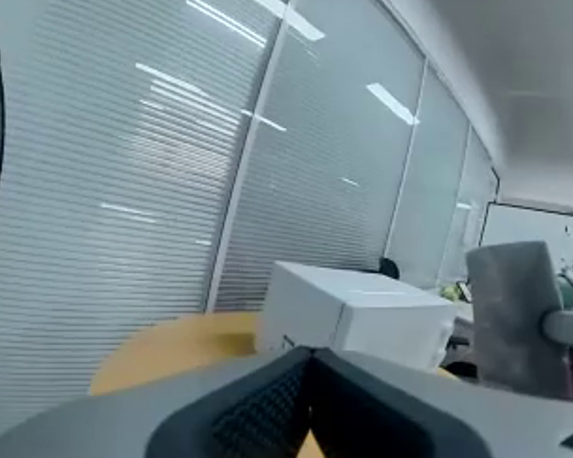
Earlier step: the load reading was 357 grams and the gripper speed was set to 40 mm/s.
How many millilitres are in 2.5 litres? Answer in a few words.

2,500 millilitres

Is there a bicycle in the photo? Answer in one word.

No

depth from camera for the point at column 338, row 0
Roughly is fine.

42 inches

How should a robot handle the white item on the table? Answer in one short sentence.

Grip it by opposite sides and keep it level while lifting.

Identify whichever of the spot at pixel column 172, row 353 and the point at column 230, row 245 lies farther from the camera.

The point at column 230, row 245

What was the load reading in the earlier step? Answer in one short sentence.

The load reading was 357 grams.

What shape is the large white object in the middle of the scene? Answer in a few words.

A rectangular box

Under 10 inches from the camera, the point at column 138, row 12?

No

Which of the point at column 438, row 385 and the point at column 524, row 97 is at the front, depth-wise?

The point at column 438, row 385

